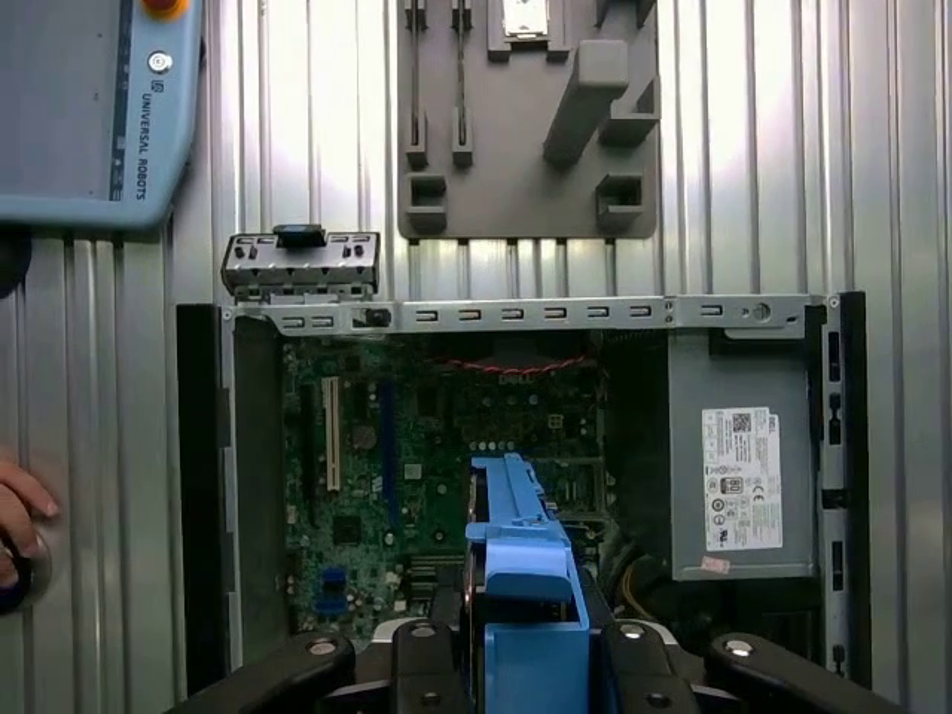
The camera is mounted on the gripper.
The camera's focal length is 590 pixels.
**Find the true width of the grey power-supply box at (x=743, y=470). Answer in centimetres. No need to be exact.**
around 8 cm

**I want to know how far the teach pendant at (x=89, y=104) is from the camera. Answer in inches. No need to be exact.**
around 17 in

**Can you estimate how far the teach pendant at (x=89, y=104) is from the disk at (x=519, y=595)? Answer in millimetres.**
around 500 mm

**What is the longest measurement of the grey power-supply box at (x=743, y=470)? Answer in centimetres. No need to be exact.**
around 12 cm

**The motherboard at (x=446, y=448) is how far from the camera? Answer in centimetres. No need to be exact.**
around 46 cm

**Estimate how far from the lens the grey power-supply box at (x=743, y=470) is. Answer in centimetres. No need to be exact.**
around 32 cm

